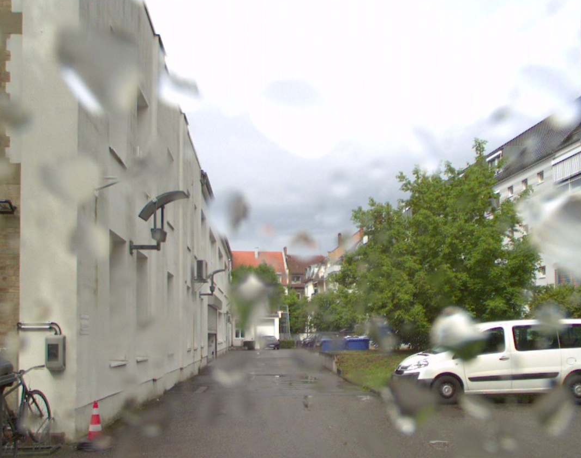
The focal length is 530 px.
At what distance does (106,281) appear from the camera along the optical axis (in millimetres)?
8579

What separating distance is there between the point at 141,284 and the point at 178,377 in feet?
16.5

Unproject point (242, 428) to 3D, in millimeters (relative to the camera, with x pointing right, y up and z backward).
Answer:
(-759, -3008, -7671)

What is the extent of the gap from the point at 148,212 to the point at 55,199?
3368 mm

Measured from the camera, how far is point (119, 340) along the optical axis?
971cm

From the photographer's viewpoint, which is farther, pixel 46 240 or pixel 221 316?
pixel 221 316

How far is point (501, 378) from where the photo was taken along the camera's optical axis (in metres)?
11.7

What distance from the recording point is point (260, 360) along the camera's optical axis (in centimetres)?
3097

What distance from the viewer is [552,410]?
399 inches

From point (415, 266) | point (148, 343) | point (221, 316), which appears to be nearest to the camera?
point (148, 343)

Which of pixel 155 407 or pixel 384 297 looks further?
pixel 384 297

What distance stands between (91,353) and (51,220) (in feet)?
6.44

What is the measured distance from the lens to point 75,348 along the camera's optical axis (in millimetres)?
7006

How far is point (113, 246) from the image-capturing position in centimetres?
1005

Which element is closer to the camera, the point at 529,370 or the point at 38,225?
the point at 38,225

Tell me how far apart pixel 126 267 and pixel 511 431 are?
722cm

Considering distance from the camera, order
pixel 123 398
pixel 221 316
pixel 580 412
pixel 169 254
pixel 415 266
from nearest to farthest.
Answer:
pixel 123 398 < pixel 580 412 < pixel 169 254 < pixel 415 266 < pixel 221 316

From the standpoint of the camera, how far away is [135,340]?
10.3 m

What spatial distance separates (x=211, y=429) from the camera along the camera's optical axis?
7.56 meters

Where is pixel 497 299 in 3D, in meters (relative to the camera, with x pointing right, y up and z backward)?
(7.33, -2.57, -19.07)

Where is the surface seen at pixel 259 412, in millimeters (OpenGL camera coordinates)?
(-594, -3377, -9431)

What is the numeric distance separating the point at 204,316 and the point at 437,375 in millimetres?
15433

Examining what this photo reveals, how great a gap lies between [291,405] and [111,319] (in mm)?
3946
